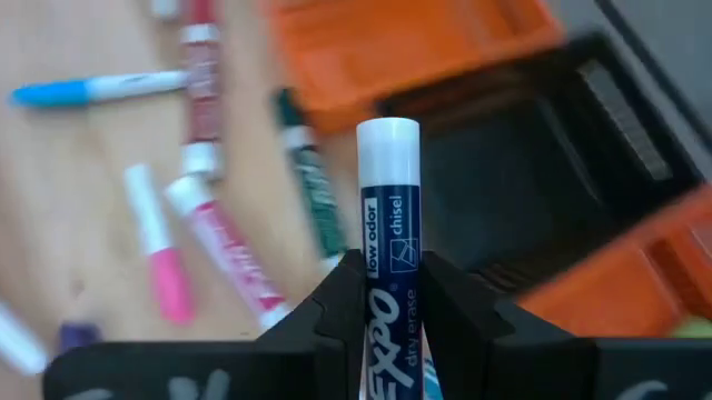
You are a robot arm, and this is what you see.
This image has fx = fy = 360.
With focus locked on the green marker @ x=319, y=200, does the blue marker @ x=389, y=135 sit behind the focus or in front of the focus? Answer in JSON. -> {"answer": "in front of the focus"}
Suppose you tipped the photo onto its side so its top edge faced right. Which of the green marker @ x=319, y=200 or the blue marker @ x=389, y=135 would sit nearer the left edge? Answer in JSON. -> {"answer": "the green marker"}
In a camera frame with z pointing forward, is the z-offset from the green marker @ x=319, y=200 to the blue marker @ x=389, y=135 negative or positive? Answer in JSON. -> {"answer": "negative"}
